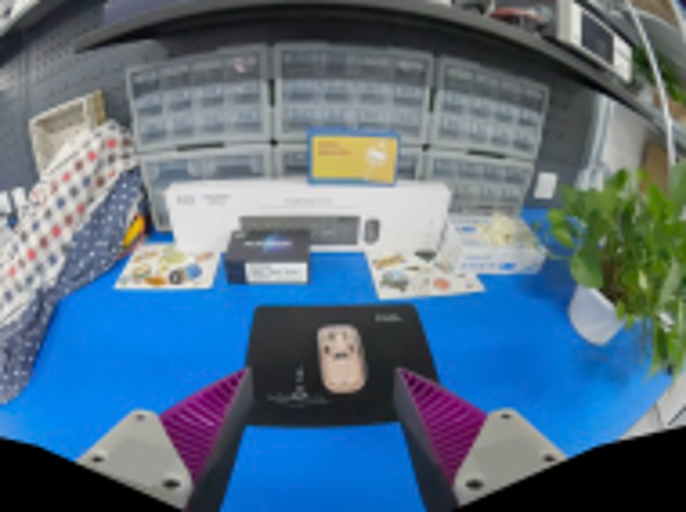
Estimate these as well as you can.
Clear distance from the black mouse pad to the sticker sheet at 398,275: 3.4 centimetres
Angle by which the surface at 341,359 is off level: 2°
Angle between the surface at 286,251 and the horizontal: 4°
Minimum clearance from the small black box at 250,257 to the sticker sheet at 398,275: 11.8 centimetres
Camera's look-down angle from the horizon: 36°
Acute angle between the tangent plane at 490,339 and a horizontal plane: 0°
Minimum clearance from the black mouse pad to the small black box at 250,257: 5.5 centimetres
